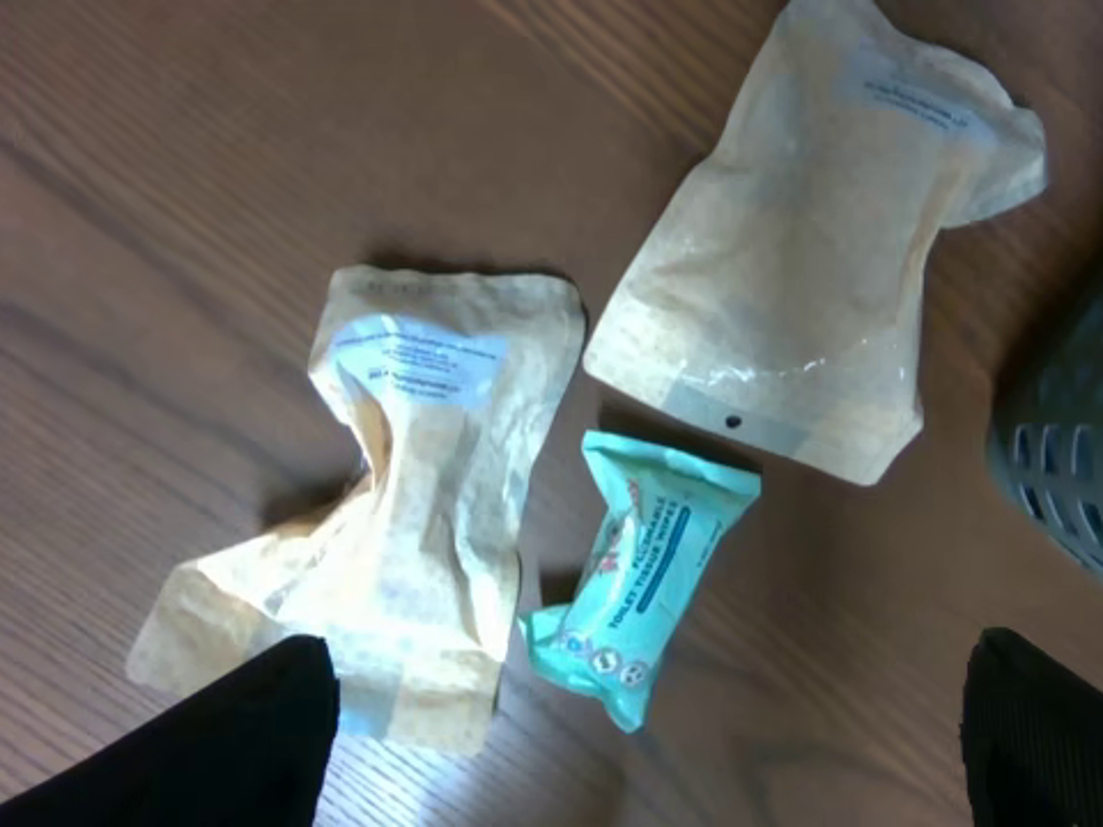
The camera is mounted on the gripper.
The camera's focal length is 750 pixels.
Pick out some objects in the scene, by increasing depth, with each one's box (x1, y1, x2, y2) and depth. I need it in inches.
- beige translucent pouch: [126, 266, 584, 753], 12.2 in
- teal plastic wrapper: [519, 432, 761, 733], 12.7 in
- beige translucent pouch: [584, 0, 1046, 485], 13.0 in

